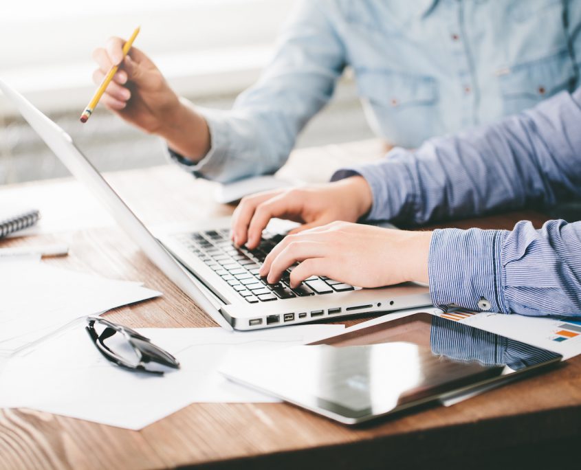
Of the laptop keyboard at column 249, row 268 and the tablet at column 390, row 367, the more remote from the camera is the laptop keyboard.
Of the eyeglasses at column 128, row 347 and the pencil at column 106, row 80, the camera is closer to the eyeglasses.
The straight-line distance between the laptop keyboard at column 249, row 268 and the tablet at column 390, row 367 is 27.2 cm.
